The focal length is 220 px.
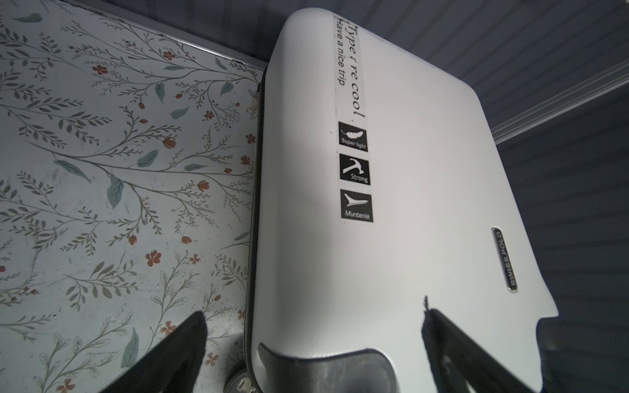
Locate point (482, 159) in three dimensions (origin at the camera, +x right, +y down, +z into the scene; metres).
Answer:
(0.198, -0.041, 0.260)

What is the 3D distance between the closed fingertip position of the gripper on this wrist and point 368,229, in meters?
0.084

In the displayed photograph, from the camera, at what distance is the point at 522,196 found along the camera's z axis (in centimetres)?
65.6

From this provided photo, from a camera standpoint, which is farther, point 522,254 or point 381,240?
point 522,254

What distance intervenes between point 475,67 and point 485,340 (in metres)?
0.540

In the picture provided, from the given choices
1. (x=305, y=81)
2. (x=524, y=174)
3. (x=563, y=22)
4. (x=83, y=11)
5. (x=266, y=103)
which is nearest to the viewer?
(x=305, y=81)

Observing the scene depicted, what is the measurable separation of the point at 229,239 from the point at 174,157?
0.135 m

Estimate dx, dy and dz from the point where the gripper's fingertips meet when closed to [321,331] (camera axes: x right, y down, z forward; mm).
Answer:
(5, 26, 41)

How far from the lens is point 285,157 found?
6.60 inches

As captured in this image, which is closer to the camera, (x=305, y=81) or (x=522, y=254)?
(x=305, y=81)

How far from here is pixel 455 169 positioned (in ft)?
0.751

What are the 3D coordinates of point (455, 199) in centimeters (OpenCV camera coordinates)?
(13.6, 0.3, 21.4)

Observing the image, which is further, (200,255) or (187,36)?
(187,36)

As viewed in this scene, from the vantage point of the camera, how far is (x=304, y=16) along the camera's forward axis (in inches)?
8.51

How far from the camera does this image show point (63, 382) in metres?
0.214

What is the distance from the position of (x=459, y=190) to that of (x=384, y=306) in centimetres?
14.1

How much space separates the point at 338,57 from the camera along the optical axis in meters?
0.207

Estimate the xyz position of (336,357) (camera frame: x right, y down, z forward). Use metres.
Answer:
(0.013, 0.091, 0.134)

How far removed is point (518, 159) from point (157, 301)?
3.067 ft

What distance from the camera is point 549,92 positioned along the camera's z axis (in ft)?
1.879

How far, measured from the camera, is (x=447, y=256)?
186mm

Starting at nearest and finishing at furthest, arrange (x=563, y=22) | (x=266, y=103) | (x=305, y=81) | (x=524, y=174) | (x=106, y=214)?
(x=305, y=81), (x=266, y=103), (x=106, y=214), (x=563, y=22), (x=524, y=174)

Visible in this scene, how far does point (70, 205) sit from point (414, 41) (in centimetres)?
59.1

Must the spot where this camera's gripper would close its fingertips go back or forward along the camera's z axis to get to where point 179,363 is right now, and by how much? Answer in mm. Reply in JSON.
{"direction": "back", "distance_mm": 18}

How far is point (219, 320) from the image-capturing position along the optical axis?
0.928 feet

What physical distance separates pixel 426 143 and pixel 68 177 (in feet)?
1.329

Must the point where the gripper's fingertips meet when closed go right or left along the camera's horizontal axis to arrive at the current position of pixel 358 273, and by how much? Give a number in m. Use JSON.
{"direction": "right", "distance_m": 0.031}
